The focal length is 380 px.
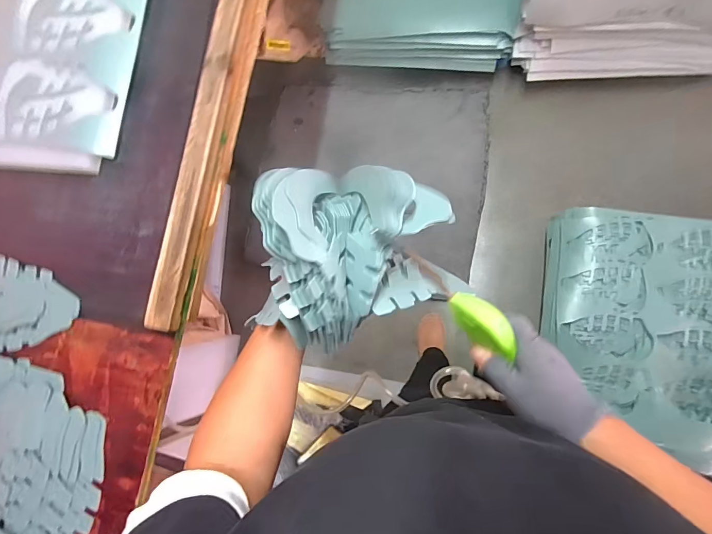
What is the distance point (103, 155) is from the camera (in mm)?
515

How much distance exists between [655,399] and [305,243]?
1.01 meters

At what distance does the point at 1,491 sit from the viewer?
47.0 centimetres

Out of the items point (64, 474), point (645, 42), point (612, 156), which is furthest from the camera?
point (612, 156)

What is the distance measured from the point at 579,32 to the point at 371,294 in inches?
43.94

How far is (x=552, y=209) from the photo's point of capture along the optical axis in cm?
136.0

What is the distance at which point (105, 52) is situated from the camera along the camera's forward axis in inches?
20.35

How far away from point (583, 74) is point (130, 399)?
1.41m

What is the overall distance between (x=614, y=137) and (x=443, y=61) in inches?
24.02

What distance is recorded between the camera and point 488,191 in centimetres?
128.5

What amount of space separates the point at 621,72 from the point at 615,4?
260 mm

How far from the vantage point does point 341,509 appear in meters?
0.21

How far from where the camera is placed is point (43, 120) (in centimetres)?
51.8

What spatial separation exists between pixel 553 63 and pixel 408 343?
1.00 meters

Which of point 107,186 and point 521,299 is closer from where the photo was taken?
point 107,186

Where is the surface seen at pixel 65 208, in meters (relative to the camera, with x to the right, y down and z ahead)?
(-0.392, -0.078, 0.517)

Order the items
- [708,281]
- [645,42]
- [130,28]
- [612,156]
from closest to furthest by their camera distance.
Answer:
[130,28] → [708,281] → [645,42] → [612,156]

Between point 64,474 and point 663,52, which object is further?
point 663,52

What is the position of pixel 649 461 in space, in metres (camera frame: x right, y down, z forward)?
(0.230, 0.153, 0.302)

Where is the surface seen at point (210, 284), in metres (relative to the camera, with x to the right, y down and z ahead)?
(-0.551, 0.066, 1.454)

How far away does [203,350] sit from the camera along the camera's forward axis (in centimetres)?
119.0

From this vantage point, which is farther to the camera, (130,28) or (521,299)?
(521,299)

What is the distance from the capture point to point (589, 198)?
130.2cm
